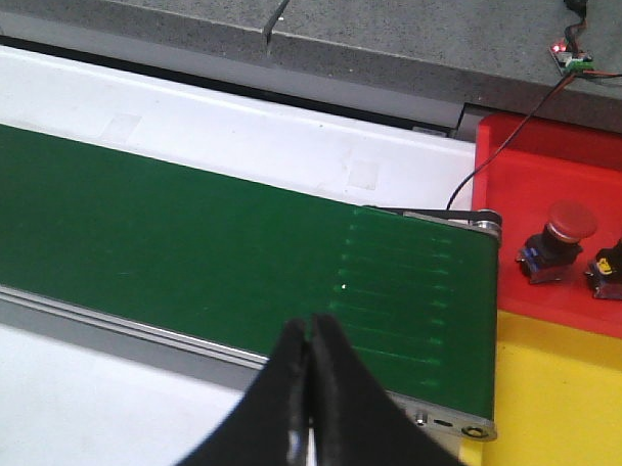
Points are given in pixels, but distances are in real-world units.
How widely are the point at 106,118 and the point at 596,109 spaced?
1.684 feet

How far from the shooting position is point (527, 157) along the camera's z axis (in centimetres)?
54.7

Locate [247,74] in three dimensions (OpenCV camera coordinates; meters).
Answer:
(-0.075, -0.186, 0.583)

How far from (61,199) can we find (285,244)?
18.7cm

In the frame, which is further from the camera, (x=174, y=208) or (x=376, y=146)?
(x=376, y=146)

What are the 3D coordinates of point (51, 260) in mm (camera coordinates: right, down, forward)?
(-191, 20, 373)

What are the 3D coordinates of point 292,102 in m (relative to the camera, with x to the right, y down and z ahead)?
(-0.023, -0.157, 0.600)

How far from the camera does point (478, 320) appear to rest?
0.35 meters

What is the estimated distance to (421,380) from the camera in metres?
0.32

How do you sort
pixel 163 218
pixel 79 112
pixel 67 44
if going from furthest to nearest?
pixel 67 44 > pixel 79 112 > pixel 163 218

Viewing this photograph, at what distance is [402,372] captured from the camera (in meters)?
0.33

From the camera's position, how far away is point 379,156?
546 millimetres

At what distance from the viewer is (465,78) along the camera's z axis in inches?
19.68

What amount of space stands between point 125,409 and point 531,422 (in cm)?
29.9

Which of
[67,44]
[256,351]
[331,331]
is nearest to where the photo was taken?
[331,331]

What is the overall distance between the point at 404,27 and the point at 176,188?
0.31 m

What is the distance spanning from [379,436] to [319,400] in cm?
2.2

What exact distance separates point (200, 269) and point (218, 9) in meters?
0.32

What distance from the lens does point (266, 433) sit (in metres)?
0.07

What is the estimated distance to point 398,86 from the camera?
52.7 cm

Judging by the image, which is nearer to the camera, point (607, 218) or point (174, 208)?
point (174, 208)

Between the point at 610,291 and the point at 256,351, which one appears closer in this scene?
the point at 256,351

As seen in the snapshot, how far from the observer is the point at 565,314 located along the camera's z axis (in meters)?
0.40
